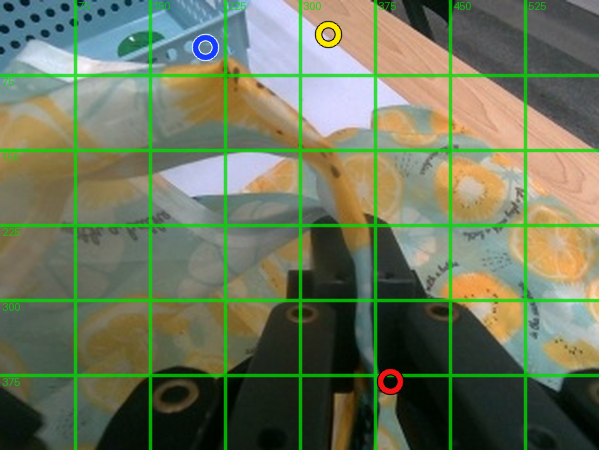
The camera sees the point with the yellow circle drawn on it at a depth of 43.9 centimetres.
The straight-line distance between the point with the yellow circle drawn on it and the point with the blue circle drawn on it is 18.2 centimetres.
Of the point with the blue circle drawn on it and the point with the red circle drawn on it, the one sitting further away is the point with the blue circle drawn on it.
